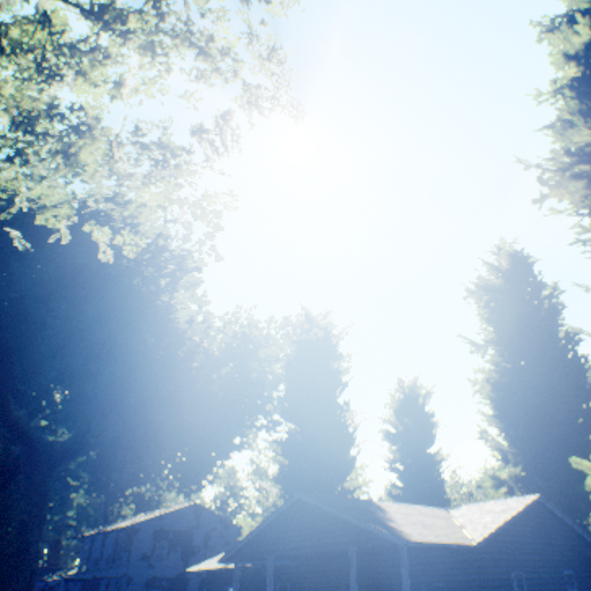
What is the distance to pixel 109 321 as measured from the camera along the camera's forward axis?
103ft

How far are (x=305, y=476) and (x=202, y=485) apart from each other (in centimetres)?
862

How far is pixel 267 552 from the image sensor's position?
24.3 meters

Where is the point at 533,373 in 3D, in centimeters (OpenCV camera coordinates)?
(1570, 504, 3332)

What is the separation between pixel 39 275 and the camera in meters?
31.7

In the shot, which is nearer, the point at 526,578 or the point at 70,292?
the point at 526,578

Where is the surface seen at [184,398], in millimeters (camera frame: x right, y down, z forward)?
(-7125, 6632, 36250)

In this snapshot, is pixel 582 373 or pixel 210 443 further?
pixel 210 443

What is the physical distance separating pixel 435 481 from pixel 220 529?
75.2 feet

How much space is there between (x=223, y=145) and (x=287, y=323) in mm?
20506

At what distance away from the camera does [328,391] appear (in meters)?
36.5

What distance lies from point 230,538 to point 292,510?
3125 cm

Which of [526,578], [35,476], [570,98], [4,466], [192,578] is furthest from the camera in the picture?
[192,578]

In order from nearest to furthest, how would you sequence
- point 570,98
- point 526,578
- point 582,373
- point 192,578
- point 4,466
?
point 570,98 < point 526,578 < point 582,373 < point 4,466 < point 192,578

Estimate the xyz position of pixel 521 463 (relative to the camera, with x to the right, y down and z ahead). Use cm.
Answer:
(1394, 1013, 3154)

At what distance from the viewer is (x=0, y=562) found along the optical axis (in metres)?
26.4

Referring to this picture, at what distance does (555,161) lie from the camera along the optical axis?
10707mm

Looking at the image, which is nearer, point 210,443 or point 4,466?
point 210,443

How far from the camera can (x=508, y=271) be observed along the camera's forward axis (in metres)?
37.1

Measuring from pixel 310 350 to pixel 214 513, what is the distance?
25677 millimetres

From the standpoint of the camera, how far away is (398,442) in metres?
40.8

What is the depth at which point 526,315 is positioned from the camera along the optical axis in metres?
35.8

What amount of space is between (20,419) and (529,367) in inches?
1249
